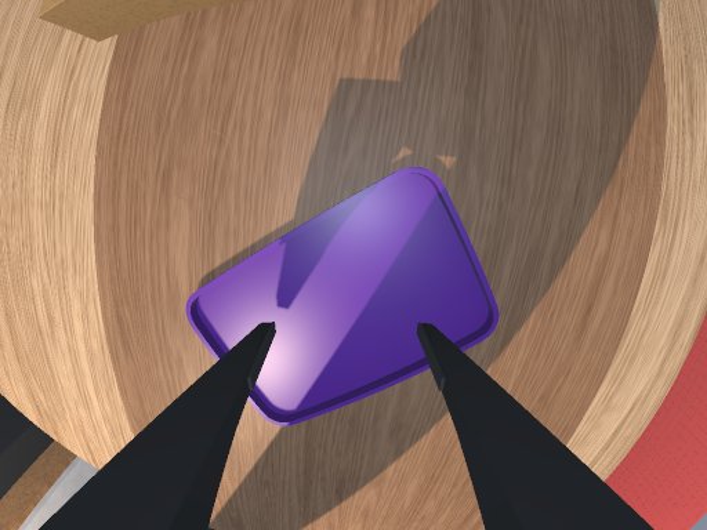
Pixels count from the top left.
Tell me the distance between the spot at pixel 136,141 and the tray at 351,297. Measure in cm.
Approx. 14.8 cm.

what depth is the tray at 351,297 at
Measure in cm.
Approx. 15.3 cm.

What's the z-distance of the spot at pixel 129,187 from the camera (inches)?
Approx. 5.6 in.

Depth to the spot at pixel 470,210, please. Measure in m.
Approx. 0.144 m.

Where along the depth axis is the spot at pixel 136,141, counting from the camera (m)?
Approx. 0.136 m.

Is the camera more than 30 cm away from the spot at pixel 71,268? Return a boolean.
False

